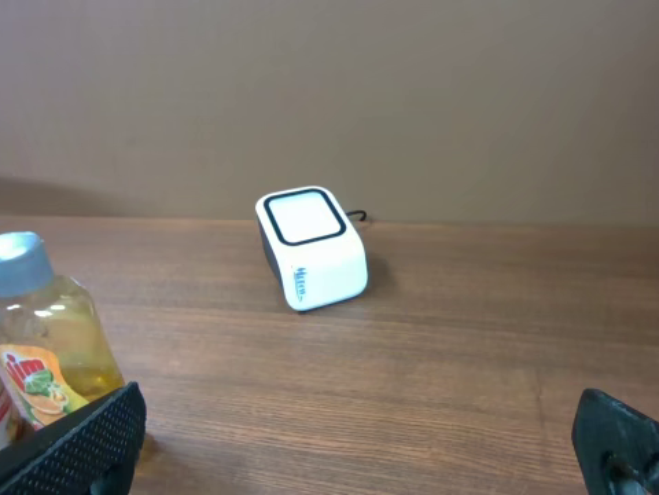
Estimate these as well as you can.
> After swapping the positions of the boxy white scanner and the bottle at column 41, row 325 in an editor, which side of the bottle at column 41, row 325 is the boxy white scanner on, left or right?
left
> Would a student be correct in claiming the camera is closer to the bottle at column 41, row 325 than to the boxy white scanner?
yes
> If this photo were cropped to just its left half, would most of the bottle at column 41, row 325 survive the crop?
yes
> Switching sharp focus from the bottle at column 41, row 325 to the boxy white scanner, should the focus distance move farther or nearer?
farther
